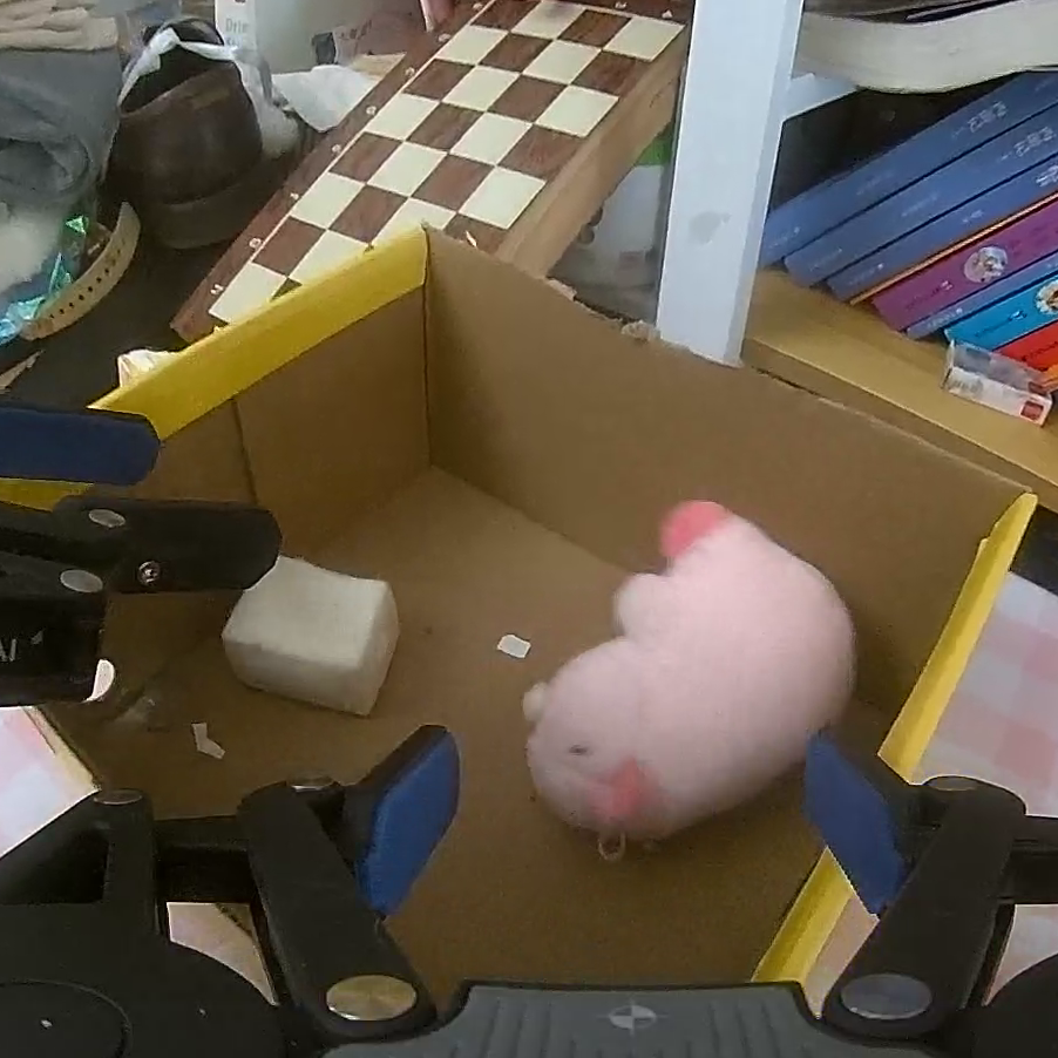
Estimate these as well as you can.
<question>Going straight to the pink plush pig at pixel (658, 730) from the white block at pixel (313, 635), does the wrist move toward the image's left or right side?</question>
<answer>Right</answer>
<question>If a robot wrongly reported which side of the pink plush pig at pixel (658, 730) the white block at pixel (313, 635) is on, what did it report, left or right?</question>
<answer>Right</answer>
